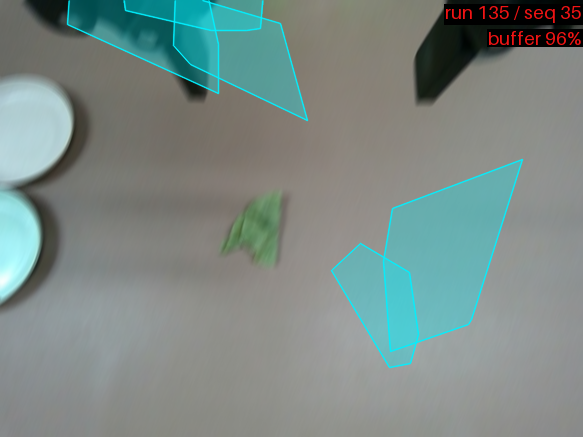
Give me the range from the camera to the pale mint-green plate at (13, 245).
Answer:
0.555 meters
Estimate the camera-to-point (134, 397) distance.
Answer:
0.510 meters
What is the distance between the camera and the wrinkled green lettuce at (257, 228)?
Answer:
0.569 meters
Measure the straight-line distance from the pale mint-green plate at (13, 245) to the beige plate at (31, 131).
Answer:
0.199 meters
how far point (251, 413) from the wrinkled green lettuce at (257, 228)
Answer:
0.272 meters
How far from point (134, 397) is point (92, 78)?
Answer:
0.549 meters
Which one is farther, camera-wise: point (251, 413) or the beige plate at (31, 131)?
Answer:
the beige plate at (31, 131)
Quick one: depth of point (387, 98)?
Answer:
0.637 meters
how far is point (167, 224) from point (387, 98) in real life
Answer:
0.444 meters
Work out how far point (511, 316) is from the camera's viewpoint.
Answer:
0.542 meters
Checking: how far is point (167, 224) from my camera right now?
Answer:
0.575 meters
